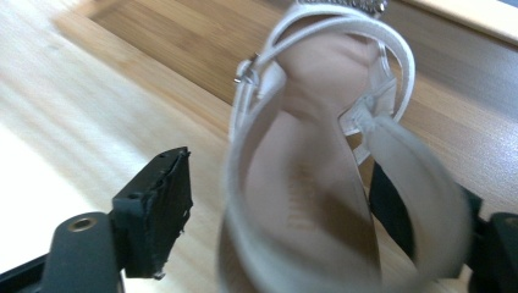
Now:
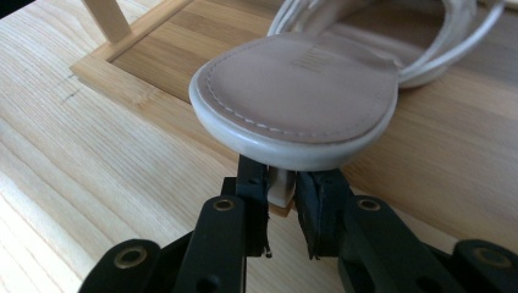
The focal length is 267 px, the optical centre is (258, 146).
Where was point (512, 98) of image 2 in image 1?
[431, 89]
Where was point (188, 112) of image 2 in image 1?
[166, 74]
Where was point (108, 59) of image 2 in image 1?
[90, 16]
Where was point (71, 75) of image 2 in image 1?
[53, 28]
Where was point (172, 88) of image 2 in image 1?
[153, 51]
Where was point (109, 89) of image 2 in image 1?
[92, 46]
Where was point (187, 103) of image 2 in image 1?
[166, 66]
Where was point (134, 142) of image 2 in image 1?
[115, 96]
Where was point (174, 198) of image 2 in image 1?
[149, 146]
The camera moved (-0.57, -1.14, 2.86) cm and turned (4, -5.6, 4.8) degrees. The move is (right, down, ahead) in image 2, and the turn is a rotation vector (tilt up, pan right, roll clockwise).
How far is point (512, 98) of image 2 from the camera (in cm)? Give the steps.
In image 1: (431, 89)
Lens distortion: small
Corrected for the turn = (431, 89) rotated by (-4, 5.6, -4.8) degrees = (463, 89)
Disparity in x = 463 - 512 = -49 px
Pixels from centre = 463 - 258 = 205 px
Depth = (focal length * move right - pixels from centre * move ahead) / disparity = (267 * (-0.57) - 205 * 2.86) / (-49) = (-152.19 - 586.3) / (-49) = -738.49 / (-49) = 15.1 cm
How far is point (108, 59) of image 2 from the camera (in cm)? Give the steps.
In image 1: (90, 16)
Lens distortion: small
Corrected for the turn = (90, 16) rotated by (-4, 5.6, -4.8) degrees = (120, 57)
Disparity in x = 120 - 108 = 12 px
Pixels from centre = 120 - 258 = -138 px
Depth = (focal length * move right - pixels from centre * move ahead) / disparity = (267 * (-0.57) - (-138) * 2.86) / 12 = (-152.19 - (-394.68)) / 12 = 242.49 / 12 = 20.2 cm
